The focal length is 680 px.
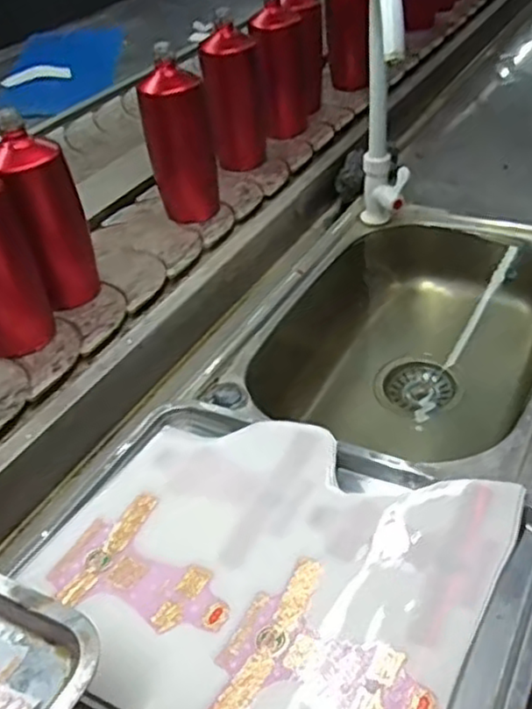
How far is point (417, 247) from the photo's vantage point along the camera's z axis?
931 mm

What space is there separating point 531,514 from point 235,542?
0.230 metres

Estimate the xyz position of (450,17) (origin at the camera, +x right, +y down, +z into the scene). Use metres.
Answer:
(0.436, -0.792, 1.630)

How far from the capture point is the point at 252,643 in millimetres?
462

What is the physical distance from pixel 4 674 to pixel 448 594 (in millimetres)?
295

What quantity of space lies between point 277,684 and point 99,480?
25.6cm

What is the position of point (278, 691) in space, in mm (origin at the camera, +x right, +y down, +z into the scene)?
(8, 220, 432)

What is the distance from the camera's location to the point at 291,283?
2.742 feet

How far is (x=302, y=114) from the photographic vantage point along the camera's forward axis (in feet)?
3.898

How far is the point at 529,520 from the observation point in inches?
19.56

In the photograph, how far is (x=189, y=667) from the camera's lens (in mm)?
452

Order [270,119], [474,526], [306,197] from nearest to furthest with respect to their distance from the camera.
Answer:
[474,526]
[306,197]
[270,119]

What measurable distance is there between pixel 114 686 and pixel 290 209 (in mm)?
652

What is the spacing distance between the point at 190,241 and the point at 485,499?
518 mm

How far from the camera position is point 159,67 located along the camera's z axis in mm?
854

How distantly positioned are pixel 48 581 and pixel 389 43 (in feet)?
1.850

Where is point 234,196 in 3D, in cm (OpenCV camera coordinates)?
(-4.3, -22.0, 97.5)

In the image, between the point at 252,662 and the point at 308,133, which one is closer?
the point at 252,662

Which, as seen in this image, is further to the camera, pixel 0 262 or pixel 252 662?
pixel 0 262

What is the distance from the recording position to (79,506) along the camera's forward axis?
0.587 m

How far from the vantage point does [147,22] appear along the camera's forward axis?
1826mm

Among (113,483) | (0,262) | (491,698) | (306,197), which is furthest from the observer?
(306,197)

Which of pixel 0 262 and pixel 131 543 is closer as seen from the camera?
pixel 131 543
